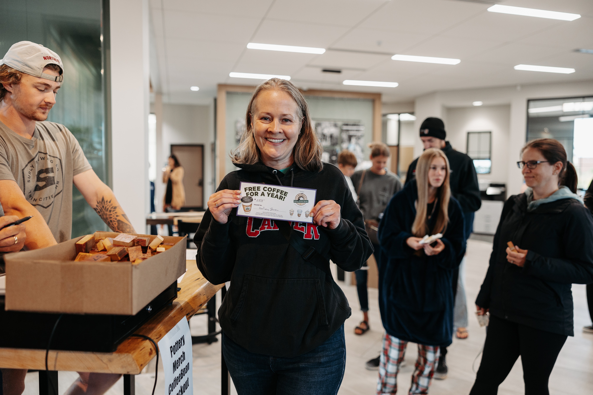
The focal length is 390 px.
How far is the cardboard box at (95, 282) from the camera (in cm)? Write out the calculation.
Endpoints: (5, 274), (184, 271)
Real size: about 38.0 cm
Apparent size = sqrt((184 - 5)^2 + (274 - 271)^2) = 179 px
Depth = focal length * real size / apparent size = 390 * 38.0 / 179 = 82.8 cm
